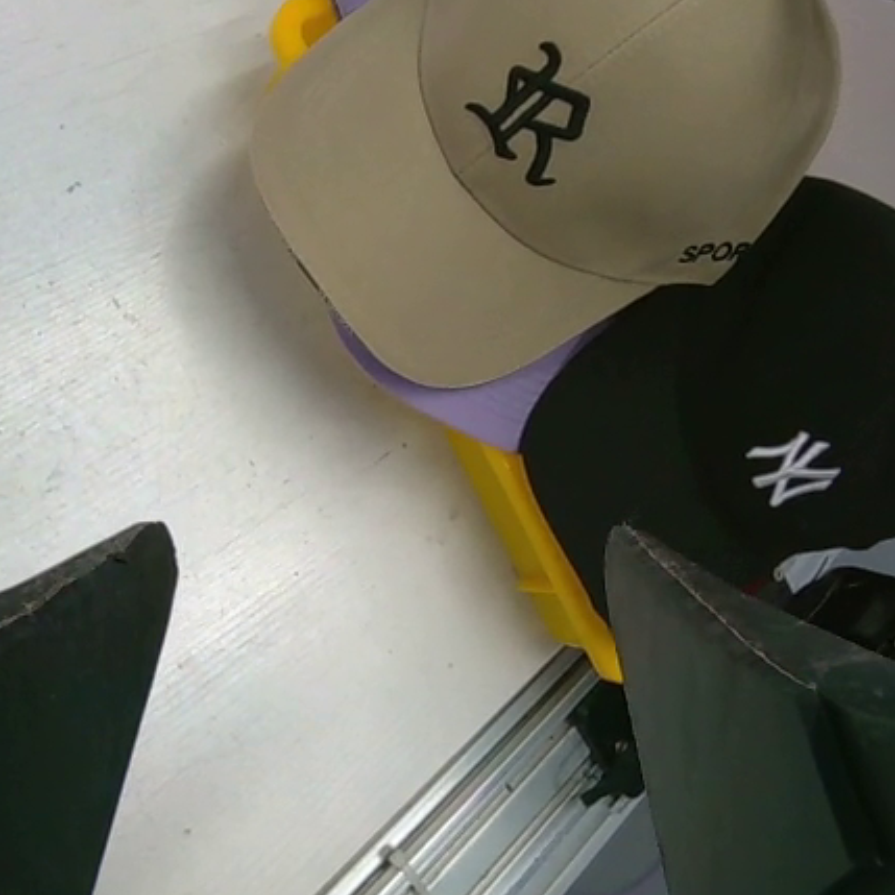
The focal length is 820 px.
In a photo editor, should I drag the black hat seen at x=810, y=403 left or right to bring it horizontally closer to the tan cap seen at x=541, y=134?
left
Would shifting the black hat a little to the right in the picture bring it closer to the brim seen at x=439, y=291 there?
no
